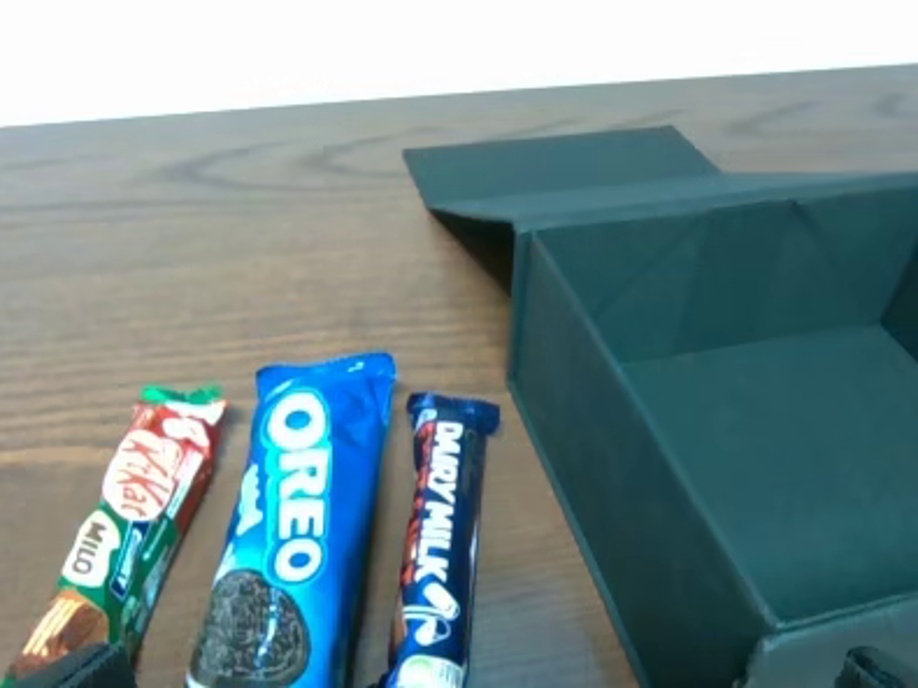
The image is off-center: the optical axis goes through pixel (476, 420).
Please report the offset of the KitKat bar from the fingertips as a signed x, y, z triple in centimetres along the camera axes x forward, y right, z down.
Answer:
(17.6, -11.4, -1.4)
